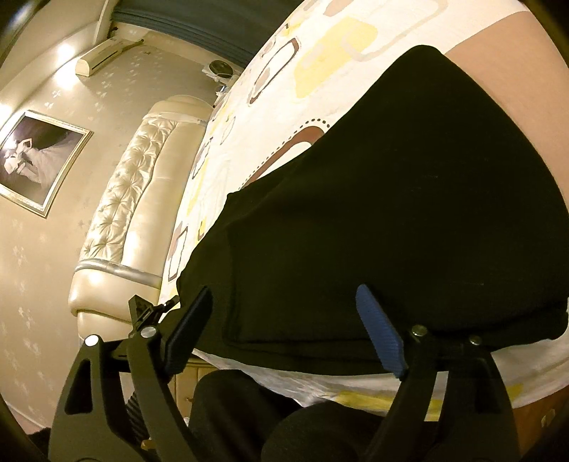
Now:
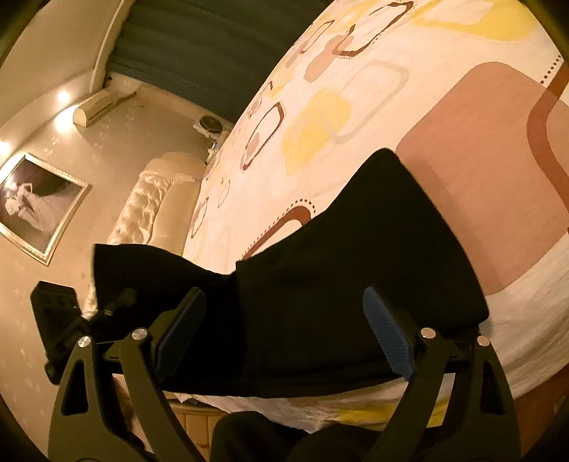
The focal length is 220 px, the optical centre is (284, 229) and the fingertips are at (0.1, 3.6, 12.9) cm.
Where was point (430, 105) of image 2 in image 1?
[477, 28]
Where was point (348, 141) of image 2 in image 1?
[374, 59]
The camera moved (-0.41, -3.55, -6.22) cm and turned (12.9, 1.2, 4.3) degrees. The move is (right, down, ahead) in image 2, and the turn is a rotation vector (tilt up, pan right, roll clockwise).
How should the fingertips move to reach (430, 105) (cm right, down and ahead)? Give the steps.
Same point in image 1: (477, 28)
Lens distortion: too large to triangulate
Estimated depth ≈ 17.1 cm
Right of the camera ≈ 15.9 cm
Down from the camera ≈ -13.6 cm
Offset = (right, down, depth) − fingertips = (15.9, -13.6, 17.1) − (0.1, 3.6, 12.9) = (15.8, -17.2, 4.2) cm
Is that point where the fingertips would close? no
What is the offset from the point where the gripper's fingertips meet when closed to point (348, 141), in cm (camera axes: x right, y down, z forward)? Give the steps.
Same point in image 1: (374, 59)
Lens distortion: too large to triangulate
Estimated depth ≈ 28.2 cm
Right of the camera ≈ 9.0 cm
Down from the camera ≈ -12.3 cm
Offset = (right, down, depth) − fingertips = (9.0, -12.3, 28.2) − (0.1, 3.6, 12.9) = (8.9, -15.9, 15.3) cm
Is that point where the fingertips would close? no
